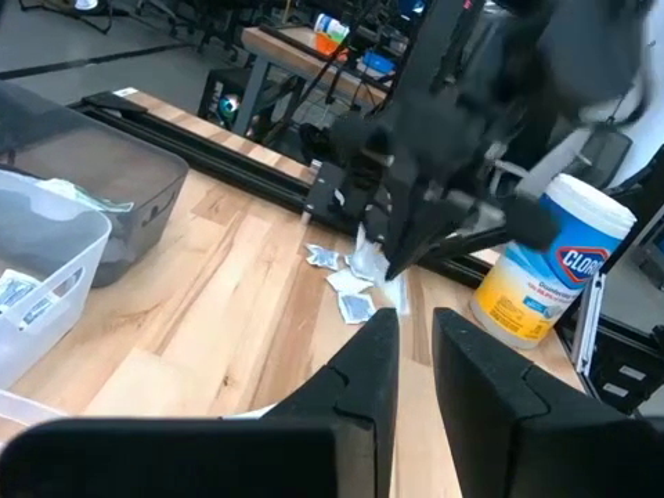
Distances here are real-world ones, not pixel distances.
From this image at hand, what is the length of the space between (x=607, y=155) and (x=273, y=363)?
155.76 inches

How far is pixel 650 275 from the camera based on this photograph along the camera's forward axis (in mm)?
4013

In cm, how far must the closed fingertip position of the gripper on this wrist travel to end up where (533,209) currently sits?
22.0

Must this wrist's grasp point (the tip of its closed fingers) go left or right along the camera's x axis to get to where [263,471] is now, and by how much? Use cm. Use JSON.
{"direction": "left", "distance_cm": 2.7}

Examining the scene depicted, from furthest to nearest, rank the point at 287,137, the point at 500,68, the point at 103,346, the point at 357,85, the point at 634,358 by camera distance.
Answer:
1. the point at 287,137
2. the point at 357,85
3. the point at 634,358
4. the point at 103,346
5. the point at 500,68

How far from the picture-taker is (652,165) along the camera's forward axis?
545 millimetres

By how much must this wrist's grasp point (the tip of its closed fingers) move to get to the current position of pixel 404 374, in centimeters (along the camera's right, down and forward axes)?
(5.2, 10.5, 33.3)

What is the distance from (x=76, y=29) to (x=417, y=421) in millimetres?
4235

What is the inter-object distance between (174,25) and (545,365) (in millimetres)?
5100

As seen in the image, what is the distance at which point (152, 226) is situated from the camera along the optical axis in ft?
1.40

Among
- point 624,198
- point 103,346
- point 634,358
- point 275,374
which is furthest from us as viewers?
point 634,358

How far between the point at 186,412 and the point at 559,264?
16.64 inches

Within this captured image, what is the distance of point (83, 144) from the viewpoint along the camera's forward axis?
1.599 feet

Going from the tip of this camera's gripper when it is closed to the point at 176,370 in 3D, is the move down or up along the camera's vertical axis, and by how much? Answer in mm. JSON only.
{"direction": "down", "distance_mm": 71}

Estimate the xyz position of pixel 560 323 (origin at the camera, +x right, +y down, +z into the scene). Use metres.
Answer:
(0.347, 0.112, 0.647)

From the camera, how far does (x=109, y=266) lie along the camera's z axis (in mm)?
387

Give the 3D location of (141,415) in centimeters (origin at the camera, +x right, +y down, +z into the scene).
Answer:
(-12.5, 11.1, 30.9)

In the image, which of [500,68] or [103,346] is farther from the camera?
[103,346]

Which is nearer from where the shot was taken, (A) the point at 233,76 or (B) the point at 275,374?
(B) the point at 275,374

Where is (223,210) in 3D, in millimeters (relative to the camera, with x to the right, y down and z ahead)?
(-132, -47, 568)

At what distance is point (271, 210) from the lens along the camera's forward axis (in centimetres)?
61.6

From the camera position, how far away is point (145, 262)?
17.19 inches

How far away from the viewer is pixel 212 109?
236.3 cm

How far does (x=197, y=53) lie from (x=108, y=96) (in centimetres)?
419.7

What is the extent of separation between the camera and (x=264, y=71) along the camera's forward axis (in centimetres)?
178.7

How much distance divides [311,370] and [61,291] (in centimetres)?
20.1

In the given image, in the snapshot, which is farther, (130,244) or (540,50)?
(130,244)
